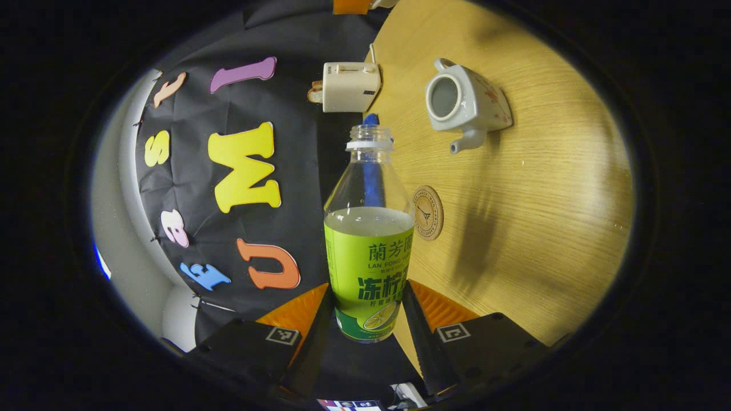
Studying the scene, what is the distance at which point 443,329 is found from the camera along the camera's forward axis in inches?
2.46

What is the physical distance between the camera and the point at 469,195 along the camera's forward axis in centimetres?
17.8

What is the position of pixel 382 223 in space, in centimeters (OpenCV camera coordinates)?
(0.9, 0.8, 9.0)

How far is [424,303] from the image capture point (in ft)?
0.314

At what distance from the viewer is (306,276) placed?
0.654 metres

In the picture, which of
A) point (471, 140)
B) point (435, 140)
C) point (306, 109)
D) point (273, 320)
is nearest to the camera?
point (273, 320)

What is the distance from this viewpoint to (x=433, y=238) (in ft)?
0.851

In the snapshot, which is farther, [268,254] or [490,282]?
[268,254]

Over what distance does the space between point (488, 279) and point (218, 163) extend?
0.817 m

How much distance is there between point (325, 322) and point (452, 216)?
19.4 cm

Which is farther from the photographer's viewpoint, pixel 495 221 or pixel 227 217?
pixel 227 217

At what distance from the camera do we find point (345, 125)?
55.7 centimetres

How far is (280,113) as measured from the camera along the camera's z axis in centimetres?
50.0

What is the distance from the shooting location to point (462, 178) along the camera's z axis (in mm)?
188

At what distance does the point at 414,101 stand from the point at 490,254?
11.31 inches

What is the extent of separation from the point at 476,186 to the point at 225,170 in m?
0.736

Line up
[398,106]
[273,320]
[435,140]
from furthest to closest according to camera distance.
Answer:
[398,106] → [435,140] → [273,320]

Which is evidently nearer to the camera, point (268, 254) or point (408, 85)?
point (408, 85)

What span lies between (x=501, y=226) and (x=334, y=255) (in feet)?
0.488

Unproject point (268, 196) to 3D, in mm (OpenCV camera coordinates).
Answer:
(-330, -47, 567)

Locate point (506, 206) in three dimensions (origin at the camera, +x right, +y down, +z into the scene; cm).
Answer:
(12.7, -0.2, 12.8)

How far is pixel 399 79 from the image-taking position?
27.5cm

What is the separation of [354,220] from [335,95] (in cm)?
42.6
